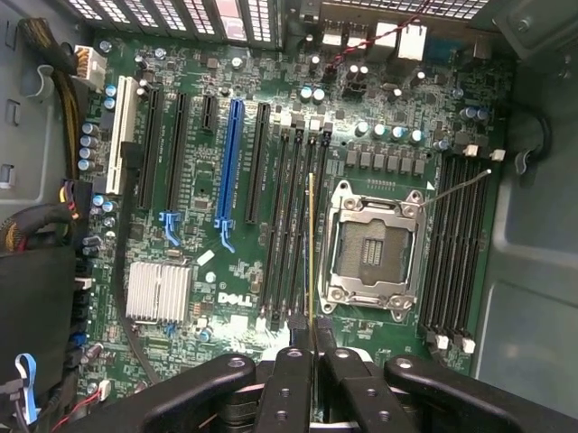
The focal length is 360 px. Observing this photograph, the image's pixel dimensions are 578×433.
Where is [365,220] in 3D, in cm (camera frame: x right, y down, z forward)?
(5.8, 0.0, 26.9)

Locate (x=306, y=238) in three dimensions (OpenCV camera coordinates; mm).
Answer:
(14, 13, 271)

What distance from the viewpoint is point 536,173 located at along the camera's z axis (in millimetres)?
242

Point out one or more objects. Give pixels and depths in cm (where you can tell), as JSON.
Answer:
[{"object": "empty silver CPU socket", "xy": [372, 244], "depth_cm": 27.2}, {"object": "ram", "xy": [312, 262]}, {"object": "small silver heatsink", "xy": [159, 291], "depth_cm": 26.8}]

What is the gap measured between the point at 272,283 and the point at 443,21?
219 millimetres

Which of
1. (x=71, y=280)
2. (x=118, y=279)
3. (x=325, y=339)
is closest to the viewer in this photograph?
(x=325, y=339)

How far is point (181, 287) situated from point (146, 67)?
0.554ft

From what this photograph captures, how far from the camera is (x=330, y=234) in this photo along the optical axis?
0.27 metres

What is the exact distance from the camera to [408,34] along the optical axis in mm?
241

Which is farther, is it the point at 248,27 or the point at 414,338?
the point at 414,338

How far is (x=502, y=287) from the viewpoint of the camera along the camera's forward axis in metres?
0.26

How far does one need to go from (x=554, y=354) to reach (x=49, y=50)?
344 millimetres

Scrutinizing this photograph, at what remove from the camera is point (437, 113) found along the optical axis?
27.1 centimetres

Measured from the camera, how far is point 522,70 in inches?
10.35

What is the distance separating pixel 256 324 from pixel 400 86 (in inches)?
8.44

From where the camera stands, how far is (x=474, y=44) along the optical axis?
0.816 ft

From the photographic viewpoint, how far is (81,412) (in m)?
0.27

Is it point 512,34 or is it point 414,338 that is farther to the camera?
point 414,338
